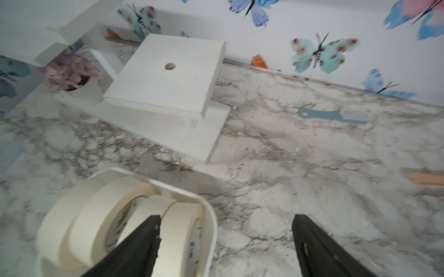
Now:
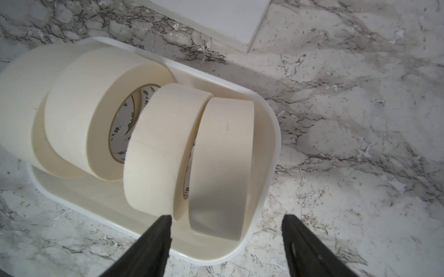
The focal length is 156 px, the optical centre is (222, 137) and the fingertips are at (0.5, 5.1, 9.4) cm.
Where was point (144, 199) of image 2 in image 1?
out of view
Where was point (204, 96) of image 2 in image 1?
[170, 203]
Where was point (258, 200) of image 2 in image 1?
[203, 275]
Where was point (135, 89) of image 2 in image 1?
[129, 201]
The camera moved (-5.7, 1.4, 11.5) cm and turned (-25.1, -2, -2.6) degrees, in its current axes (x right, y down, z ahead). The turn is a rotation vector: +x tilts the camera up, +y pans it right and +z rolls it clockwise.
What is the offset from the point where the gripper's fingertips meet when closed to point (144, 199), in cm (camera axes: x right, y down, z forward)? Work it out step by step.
Same point in image 1: out of view, so can't triangulate
Depth: about 10.4 cm
Right of the camera: about -5.2 cm
Down from the camera: about 3.8 cm
From the fingertips = (right, down, depth) - fingertips = (-5.2, 3.8, 10.4) - (0.5, 5.1, 9.4) = (-5.7, -1.3, 1.0) cm
If I closed now, would that point be between the fingertips? no
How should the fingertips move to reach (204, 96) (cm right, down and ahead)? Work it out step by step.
Same point in image 1: (170, 203)
Lens distortion: small, but non-square pixels can throw off triangulation
Depth: about 12.4 cm
Right of the camera: about -1.4 cm
Down from the camera: about -3.1 cm
From the fingertips = (right, down, depth) - fingertips = (-1.4, -3.1, 12.4) - (0.5, 5.1, 9.4) = (-1.9, -8.2, 3.0) cm
If I closed now, would that point be between the fingertips? no
